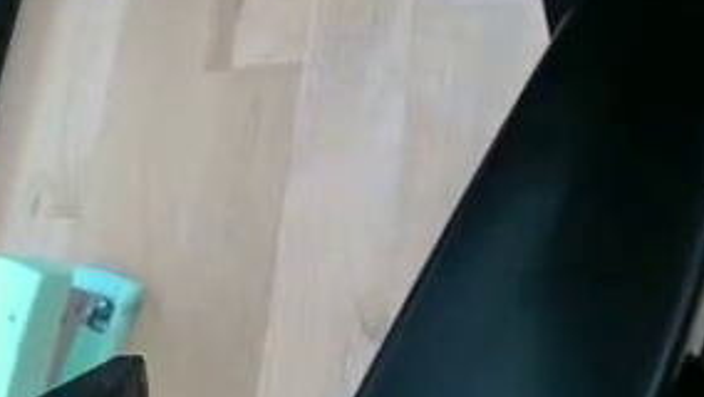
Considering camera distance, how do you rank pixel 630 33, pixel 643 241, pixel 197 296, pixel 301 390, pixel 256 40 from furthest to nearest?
pixel 256 40 > pixel 197 296 > pixel 301 390 > pixel 630 33 > pixel 643 241

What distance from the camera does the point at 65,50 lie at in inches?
15.14

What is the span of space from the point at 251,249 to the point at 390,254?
2.24 inches

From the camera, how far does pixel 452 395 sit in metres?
0.090

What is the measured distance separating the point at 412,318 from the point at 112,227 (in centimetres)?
26.5

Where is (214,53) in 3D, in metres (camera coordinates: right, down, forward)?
(-0.061, -0.064, 0.359)

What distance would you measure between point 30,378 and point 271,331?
8.7 centimetres

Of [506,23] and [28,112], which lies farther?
[28,112]

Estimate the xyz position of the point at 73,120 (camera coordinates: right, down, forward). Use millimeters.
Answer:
(-128, -36, 368)

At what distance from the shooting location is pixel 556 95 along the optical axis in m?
0.117

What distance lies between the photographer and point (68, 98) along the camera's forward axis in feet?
1.224

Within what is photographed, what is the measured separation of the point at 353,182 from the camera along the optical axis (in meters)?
0.316

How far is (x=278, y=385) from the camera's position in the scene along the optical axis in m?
0.294

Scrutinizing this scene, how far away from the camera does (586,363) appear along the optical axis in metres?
0.091

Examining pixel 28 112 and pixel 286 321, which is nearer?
pixel 286 321

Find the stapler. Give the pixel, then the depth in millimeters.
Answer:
(598, 212), 103 millimeters

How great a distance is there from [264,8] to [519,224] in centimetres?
27.7

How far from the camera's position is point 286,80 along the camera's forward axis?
1.122 feet
